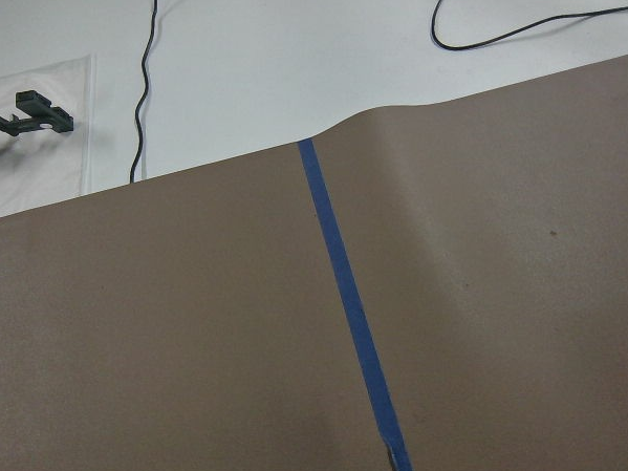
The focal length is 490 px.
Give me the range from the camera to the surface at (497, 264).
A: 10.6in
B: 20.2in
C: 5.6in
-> A
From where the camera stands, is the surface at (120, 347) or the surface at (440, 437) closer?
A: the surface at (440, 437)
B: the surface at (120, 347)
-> A
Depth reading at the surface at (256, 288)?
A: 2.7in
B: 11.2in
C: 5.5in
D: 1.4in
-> B
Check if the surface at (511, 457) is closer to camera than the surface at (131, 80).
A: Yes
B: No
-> A
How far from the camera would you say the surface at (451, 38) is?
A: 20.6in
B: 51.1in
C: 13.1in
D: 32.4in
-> A
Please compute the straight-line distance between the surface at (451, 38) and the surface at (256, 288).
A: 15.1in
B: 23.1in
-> A
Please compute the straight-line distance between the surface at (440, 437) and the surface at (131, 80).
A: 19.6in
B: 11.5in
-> A
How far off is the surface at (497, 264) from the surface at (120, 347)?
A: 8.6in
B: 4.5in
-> A
